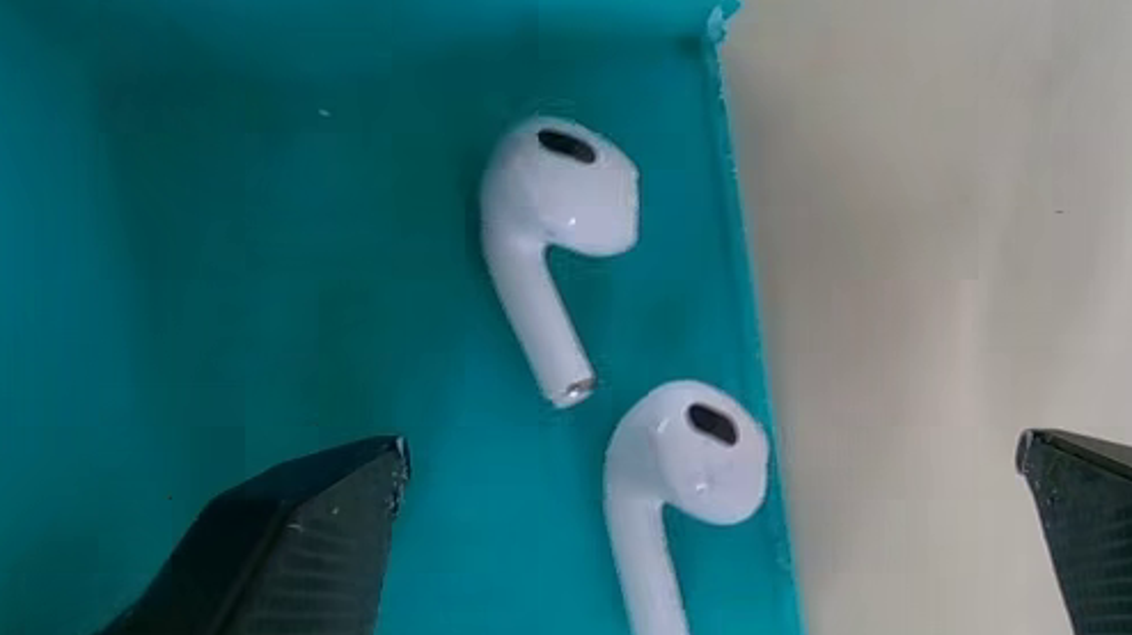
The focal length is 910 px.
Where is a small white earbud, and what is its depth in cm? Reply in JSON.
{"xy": [560, 184], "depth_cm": 10.2}
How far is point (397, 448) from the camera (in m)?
0.098
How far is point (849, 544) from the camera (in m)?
0.128
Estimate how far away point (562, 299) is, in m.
0.116
